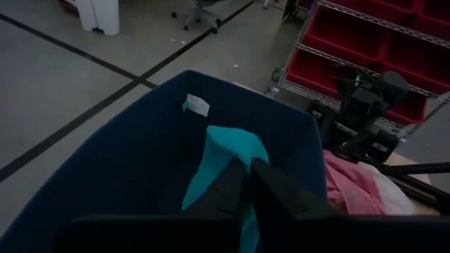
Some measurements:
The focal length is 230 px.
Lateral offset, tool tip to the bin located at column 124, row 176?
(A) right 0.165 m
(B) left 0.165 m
B
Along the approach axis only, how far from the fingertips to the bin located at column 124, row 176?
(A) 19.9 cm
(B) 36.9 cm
A
